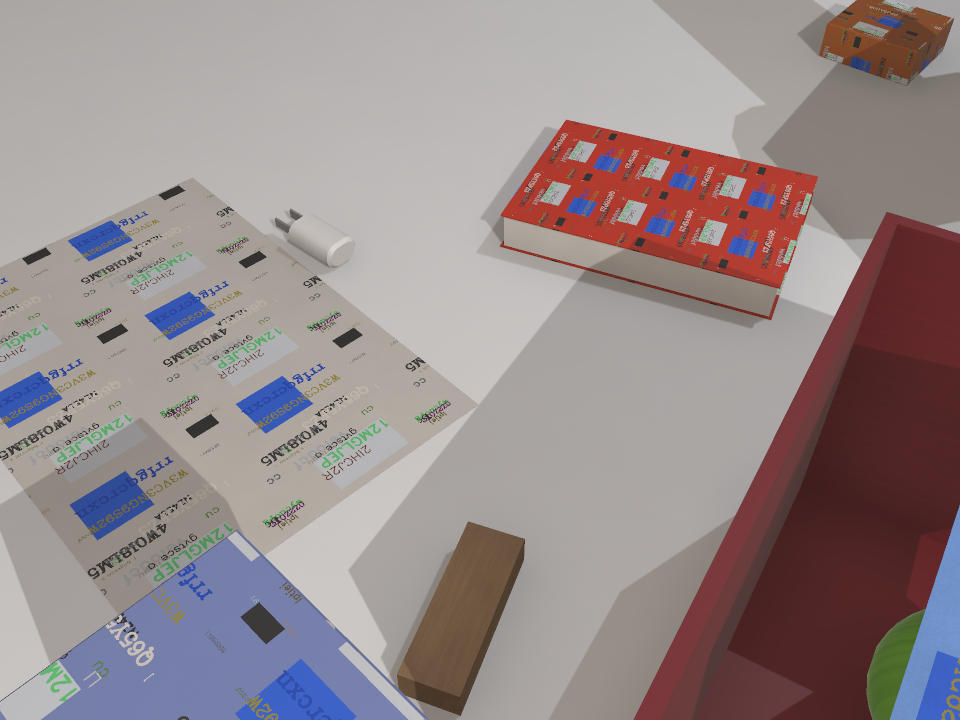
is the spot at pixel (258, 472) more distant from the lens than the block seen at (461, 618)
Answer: Yes.
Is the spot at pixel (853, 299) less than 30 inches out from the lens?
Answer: Yes.
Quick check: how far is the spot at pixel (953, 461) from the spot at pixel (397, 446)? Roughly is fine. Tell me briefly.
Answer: 11 inches or so.
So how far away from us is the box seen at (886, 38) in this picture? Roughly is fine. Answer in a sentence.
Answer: The depth is 30 inches.
